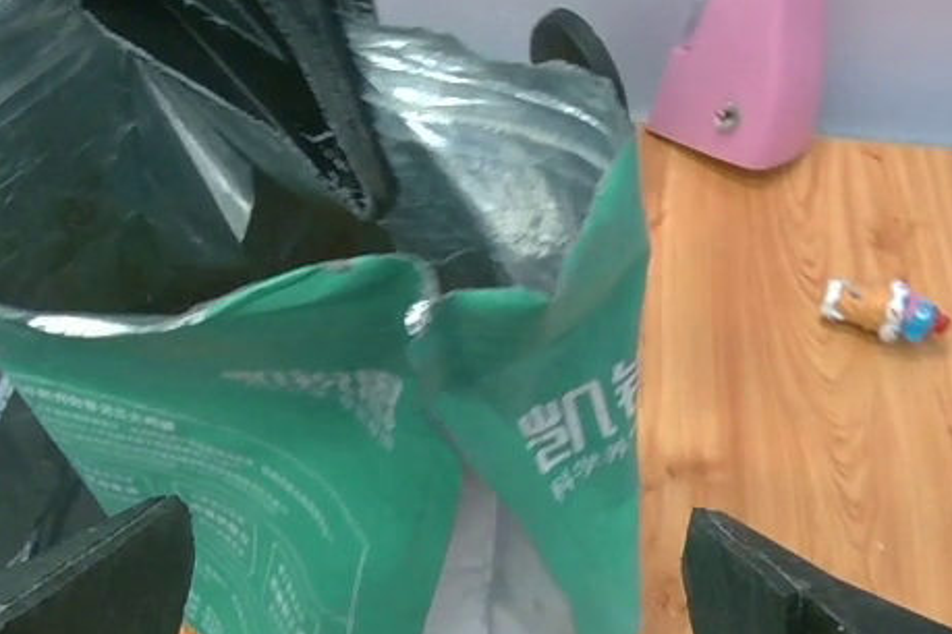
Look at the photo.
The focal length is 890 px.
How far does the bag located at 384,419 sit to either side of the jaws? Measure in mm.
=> left 11 mm
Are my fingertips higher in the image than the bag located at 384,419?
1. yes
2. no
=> 2
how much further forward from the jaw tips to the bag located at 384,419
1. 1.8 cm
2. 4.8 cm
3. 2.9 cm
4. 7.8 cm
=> 3
